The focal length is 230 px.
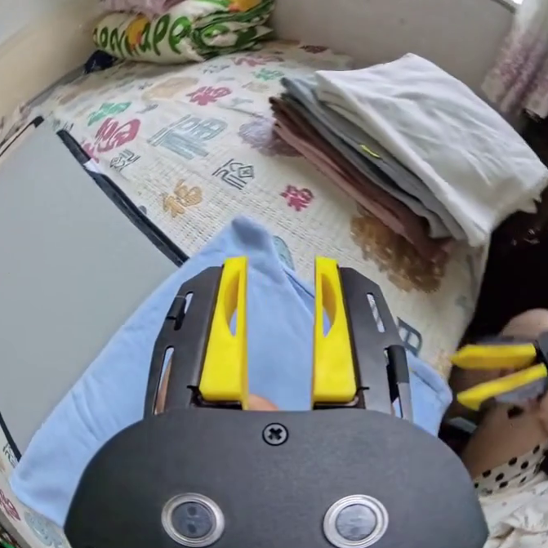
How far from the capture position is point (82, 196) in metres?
0.416

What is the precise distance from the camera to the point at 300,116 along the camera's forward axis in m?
0.442

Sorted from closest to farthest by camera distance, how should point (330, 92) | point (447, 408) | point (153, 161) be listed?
point (447, 408), point (330, 92), point (153, 161)

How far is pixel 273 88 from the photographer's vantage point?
0.657m

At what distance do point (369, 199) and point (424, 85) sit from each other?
0.302 metres

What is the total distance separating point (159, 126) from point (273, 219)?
1.607ft

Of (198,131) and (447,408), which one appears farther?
(198,131)

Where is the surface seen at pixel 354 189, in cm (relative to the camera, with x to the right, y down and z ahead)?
(16.6, -17.1, 43.2)

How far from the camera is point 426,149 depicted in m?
0.315

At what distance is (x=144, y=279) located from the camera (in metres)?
0.342

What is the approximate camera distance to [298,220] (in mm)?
417

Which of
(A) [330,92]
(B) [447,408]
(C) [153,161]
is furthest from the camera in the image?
(C) [153,161]

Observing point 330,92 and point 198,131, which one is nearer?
point 330,92

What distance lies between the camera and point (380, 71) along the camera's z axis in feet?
1.183

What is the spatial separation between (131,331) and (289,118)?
54.2 cm

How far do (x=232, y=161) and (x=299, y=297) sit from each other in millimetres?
346

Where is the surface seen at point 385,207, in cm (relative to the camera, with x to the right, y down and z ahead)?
(22.1, -13.0, 40.9)

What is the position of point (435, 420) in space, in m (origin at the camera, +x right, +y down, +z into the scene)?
(0.253, 0.239, 0.268)

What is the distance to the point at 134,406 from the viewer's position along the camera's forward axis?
0.885 ft

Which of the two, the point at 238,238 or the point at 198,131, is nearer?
the point at 238,238

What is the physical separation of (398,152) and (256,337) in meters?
0.390

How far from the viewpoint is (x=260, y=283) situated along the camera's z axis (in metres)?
0.351

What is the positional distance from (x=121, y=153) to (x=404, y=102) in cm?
70.0
